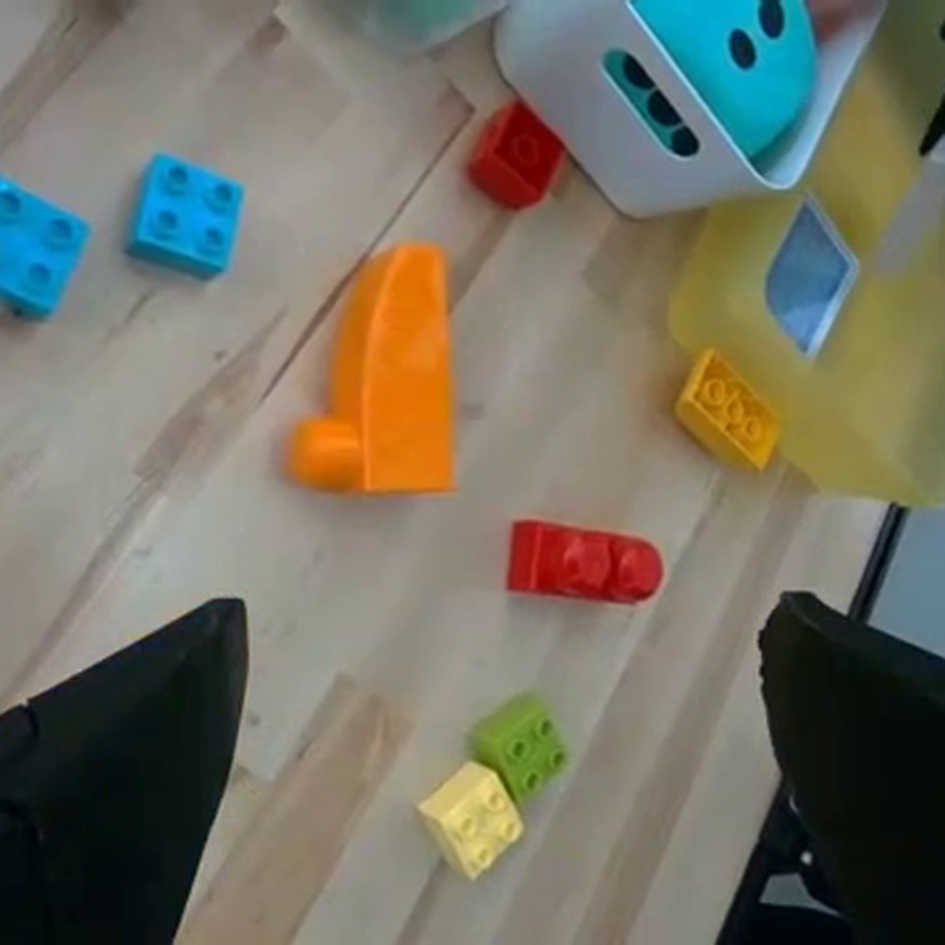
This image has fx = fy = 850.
Judging by the image, how wide do you think the red block located at (570, 563) is? Tell me briefly.
I'd estimate 1.1 in.

Judging by the image, how wide do you think the yellow block located at (473, 822) is? Tell me briefly.
I'd estimate 1.3 in.

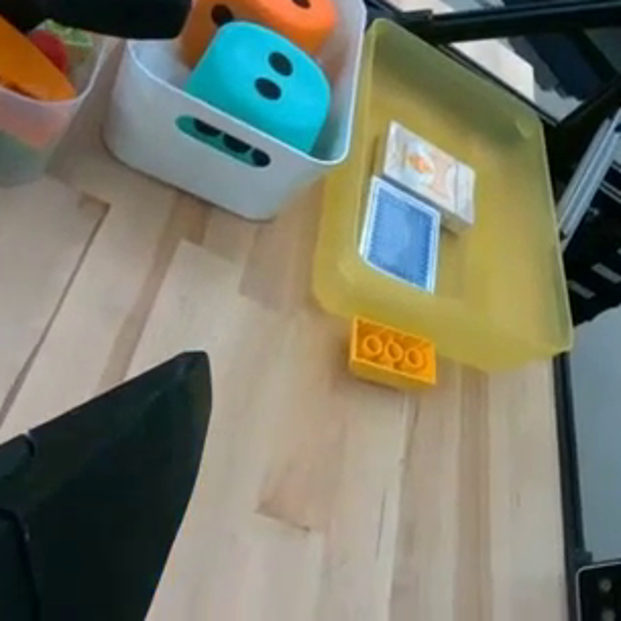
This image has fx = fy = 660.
Judging by the image, how wide do you think the small blue block located at (255, 78) is? Tell me briefly.
I'd estimate 3.1 in.

